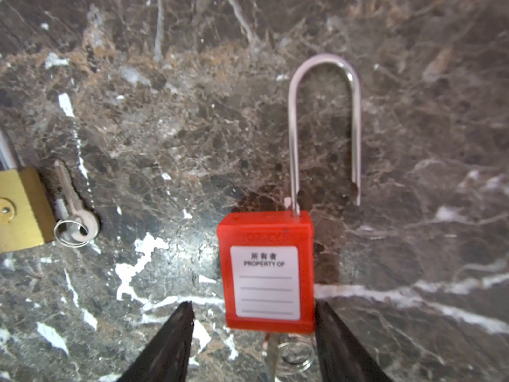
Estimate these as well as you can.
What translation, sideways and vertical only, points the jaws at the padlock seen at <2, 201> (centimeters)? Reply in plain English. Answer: 12.5 cm to the left and 3.5 cm up in the tool frame.
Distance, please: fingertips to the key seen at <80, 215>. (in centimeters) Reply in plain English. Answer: Something like 10.5 cm.
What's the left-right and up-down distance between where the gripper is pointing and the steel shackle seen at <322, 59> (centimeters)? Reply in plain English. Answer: I'd say 3.0 cm to the right and 9.3 cm up.
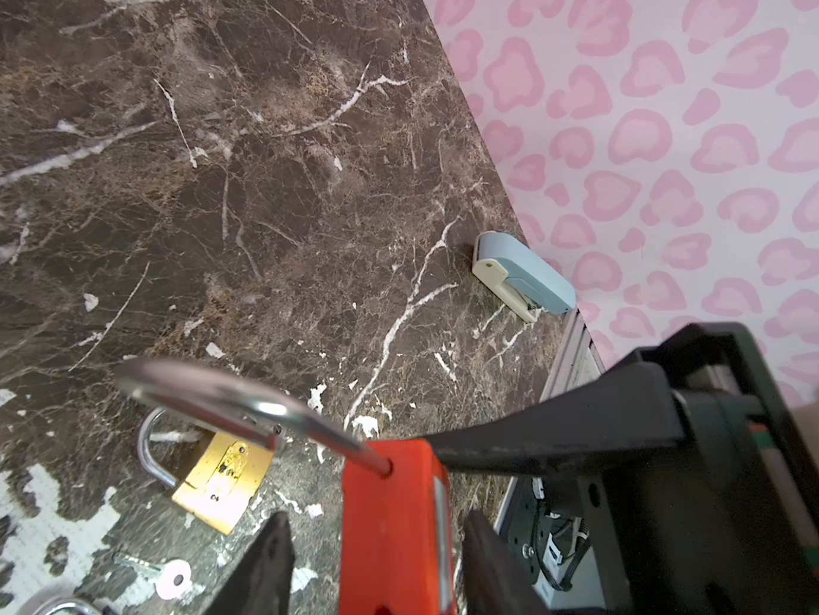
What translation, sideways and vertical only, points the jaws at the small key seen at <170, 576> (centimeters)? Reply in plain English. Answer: 10.4 cm to the left and 12.4 cm down in the tool frame.
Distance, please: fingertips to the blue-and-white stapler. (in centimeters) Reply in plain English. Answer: Something like 40.0 cm.
